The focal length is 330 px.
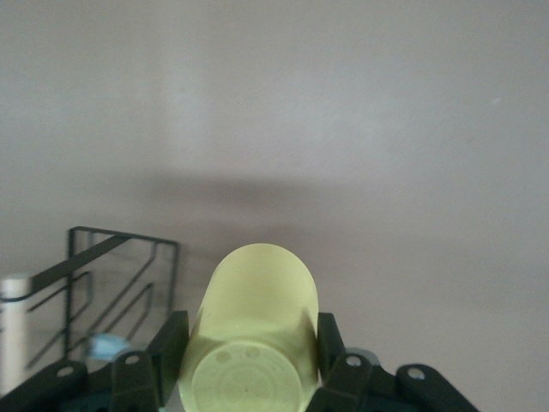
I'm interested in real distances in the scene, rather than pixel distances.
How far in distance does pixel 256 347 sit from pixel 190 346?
1.17 inches

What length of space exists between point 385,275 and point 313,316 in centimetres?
26.6

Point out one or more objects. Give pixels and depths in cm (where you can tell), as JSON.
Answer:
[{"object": "black wire rack", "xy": [111, 284]}, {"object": "brown table", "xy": [344, 130], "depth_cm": 37.5}, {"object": "yellow cup", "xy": [254, 330], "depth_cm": 12.9}]

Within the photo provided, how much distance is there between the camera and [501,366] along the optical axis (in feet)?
1.37

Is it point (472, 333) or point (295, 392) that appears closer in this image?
point (295, 392)

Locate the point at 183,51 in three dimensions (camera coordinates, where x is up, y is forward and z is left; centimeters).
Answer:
(17.3, 36.5, 10.3)

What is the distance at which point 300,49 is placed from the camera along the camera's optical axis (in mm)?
362

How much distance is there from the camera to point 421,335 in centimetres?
41.3

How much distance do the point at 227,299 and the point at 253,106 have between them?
0.27 meters

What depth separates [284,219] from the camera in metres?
0.39

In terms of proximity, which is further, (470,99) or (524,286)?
(524,286)

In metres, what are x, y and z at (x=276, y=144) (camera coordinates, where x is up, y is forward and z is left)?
(0.072, 0.379, 0.000)

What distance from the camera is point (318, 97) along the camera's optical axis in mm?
370

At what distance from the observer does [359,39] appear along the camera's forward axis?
0.36 m

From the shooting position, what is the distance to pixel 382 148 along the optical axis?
1.238 ft

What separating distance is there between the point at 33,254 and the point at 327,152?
380 millimetres

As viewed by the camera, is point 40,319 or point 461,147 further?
point 40,319

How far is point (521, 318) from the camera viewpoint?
40.6cm
